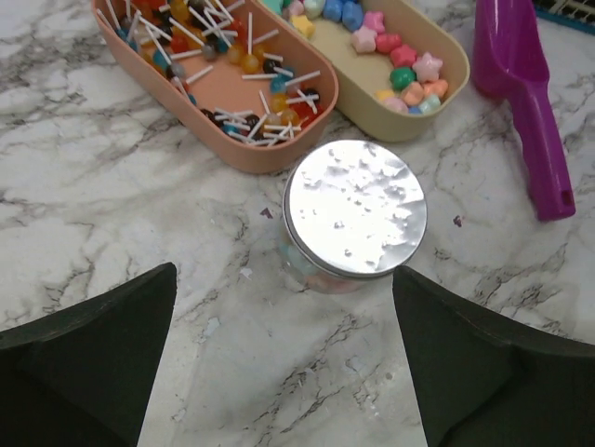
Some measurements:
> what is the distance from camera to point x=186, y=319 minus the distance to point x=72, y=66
Roughly -4.8 cm.
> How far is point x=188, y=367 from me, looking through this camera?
Roughly 22.6 cm.
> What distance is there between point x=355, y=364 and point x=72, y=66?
Roughly 31.0 cm.
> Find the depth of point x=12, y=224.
Roughly 23.7 cm.
